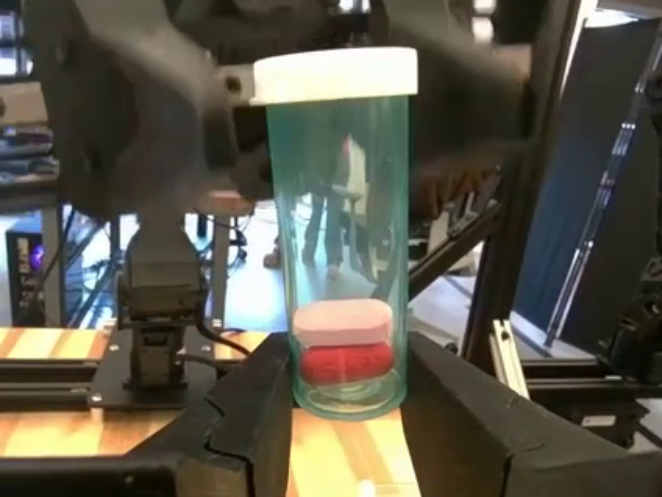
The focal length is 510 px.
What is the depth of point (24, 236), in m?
2.272
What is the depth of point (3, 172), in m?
0.143
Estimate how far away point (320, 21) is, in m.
0.144
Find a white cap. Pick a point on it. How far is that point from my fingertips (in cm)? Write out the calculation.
Where the fingertips would meet: pixel (342, 357), depth ≈ 11.0 cm
White cap: pixel (358, 71), depth ≈ 7.7 cm
Ahead = object depth − fingertip depth = 7.7 − 11.0 = -3.3 cm
Right of the fingertips ≈ -0.1 cm
Down from the fingertips ≈ -4.9 cm
Distance = √(ahead² + right² + down²) = √((-3.3)² + (-0.1)² + (-4.9)²) = 5.9 cm
